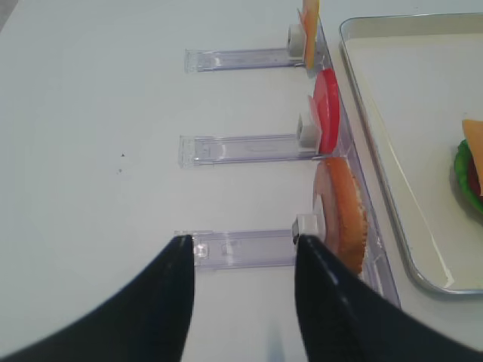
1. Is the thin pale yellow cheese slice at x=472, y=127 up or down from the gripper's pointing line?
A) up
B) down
B
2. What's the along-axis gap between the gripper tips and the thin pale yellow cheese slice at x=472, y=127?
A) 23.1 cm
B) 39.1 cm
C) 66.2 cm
A
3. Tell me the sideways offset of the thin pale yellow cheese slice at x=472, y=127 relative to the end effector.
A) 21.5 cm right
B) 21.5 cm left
A
